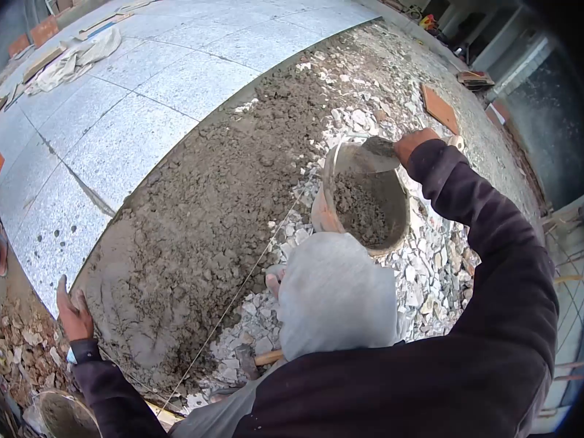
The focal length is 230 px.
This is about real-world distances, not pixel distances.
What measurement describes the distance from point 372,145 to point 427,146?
16.6cm

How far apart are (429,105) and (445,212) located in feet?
5.497

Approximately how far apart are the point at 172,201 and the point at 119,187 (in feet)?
0.601

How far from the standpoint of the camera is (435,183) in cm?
25.1

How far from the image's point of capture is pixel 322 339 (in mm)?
267

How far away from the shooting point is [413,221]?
875 mm

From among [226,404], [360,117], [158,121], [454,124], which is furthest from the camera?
[454,124]

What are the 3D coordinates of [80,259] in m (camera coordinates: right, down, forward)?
(-0.591, 0.101, 0.412)

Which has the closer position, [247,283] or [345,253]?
[345,253]

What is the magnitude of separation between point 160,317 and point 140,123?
0.642 meters

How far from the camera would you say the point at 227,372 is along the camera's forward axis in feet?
1.658

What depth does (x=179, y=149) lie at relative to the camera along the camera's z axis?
2.087 ft

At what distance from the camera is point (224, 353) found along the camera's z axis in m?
0.519

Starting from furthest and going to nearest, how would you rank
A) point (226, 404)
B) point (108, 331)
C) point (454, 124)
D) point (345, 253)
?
point (454, 124), point (108, 331), point (226, 404), point (345, 253)

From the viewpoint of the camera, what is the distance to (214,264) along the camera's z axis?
53.8 cm

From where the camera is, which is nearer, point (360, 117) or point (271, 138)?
point (271, 138)

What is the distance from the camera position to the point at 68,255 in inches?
15.87

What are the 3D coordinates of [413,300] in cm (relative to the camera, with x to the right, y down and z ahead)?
(47.8, 30.1, 73.8)

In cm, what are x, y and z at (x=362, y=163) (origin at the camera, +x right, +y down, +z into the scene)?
(16.3, -12.8, 49.0)

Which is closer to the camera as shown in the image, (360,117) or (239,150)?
(239,150)

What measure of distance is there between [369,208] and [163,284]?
0.635 meters

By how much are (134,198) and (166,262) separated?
228mm

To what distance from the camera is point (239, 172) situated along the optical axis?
0.701 metres
